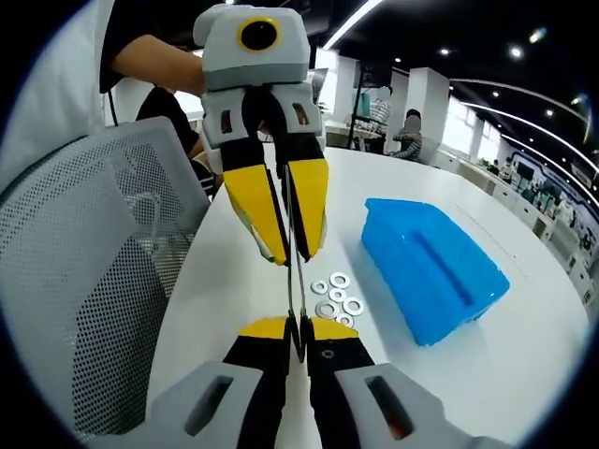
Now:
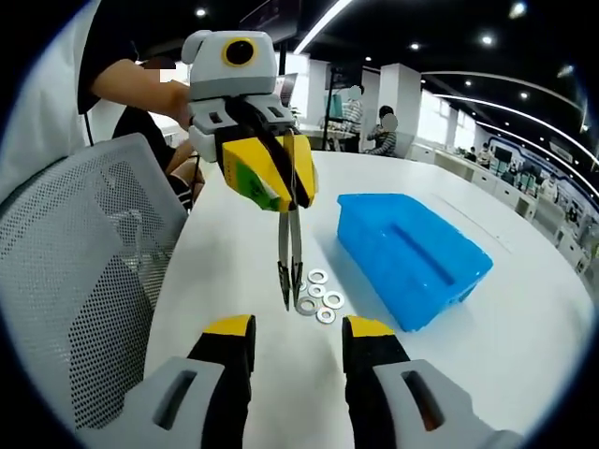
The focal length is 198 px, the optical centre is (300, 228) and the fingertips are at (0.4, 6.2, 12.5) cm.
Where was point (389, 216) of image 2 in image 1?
[414, 225]
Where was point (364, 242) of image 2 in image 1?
[388, 249]
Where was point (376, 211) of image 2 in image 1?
[402, 219]
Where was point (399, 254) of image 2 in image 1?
[421, 266]
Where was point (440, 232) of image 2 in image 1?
[462, 247]
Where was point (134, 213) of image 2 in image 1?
[154, 195]
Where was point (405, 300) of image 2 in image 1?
[423, 314]
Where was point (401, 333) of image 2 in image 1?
[414, 346]
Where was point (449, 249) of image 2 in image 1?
[470, 265]
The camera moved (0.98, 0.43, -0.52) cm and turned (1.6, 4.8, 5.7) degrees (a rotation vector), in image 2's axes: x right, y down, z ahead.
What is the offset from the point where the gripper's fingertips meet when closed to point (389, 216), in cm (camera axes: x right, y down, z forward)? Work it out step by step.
Same point in image 1: (414, 225)
Lens distortion: too large to triangulate
Depth ≈ 26.5 cm
Right of the camera ≈ 12.9 cm
Down from the camera ≈ -1.8 cm
From the fingertips = (right, down, depth) - fingertips = (12.9, -1.8, 26.5) - (0.4, 6.2, 12.5) = (12.5, -8.0, 14.0) cm
Between the fingers? no
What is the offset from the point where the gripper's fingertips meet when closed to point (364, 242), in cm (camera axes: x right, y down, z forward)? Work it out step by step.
Same point in image 1: (388, 249)
Lens distortion: small
Corrected for the turn = (388, 249) rotated by (-1.6, -4.8, -5.7) degrees = (371, 246)
Disparity in x = 371 - 364 = 7 px, too small to triangulate
Depth ≈ 18.6 cm
Right of the camera ≈ 6.3 cm
Down from the camera ≈ 1.4 cm
From the fingertips = (right, down, depth) - fingertips = (6.3, 1.4, 18.6) - (0.4, 6.2, 12.5) = (5.9, -4.8, 6.1) cm
Between the fingers? no
